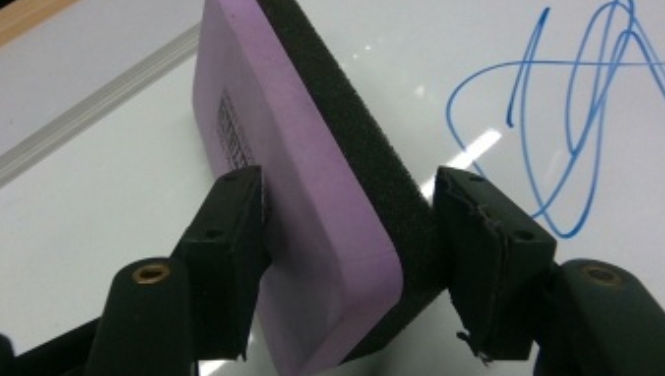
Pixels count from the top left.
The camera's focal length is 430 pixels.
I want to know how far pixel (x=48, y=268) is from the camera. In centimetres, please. ~15.3cm
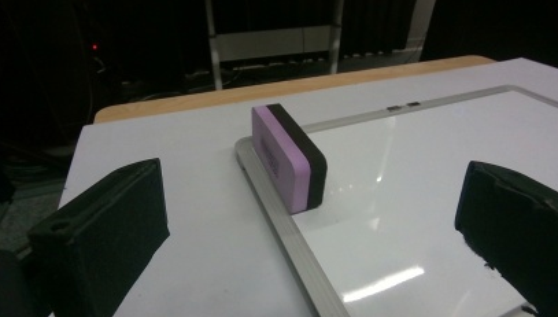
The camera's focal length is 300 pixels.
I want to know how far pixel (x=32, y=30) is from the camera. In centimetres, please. ~107.2cm
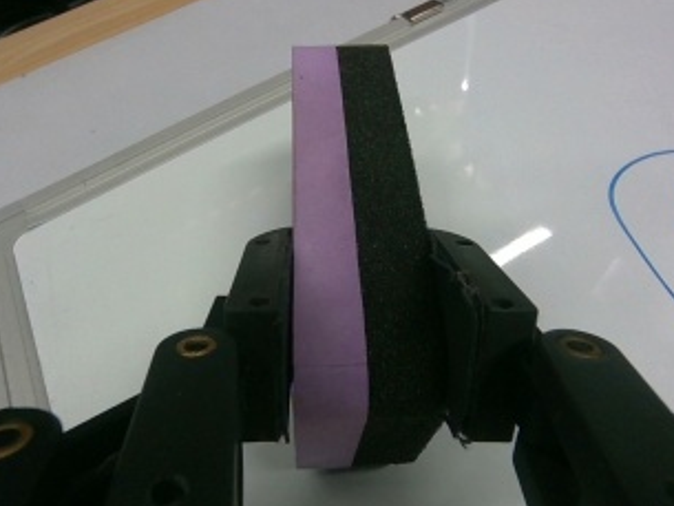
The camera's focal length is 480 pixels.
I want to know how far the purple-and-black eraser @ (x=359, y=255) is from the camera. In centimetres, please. ~8.9cm
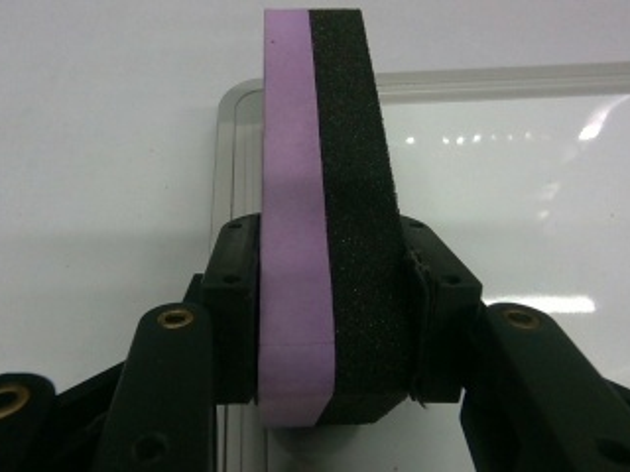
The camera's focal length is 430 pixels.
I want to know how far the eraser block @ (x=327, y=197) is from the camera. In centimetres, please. ~8.2cm
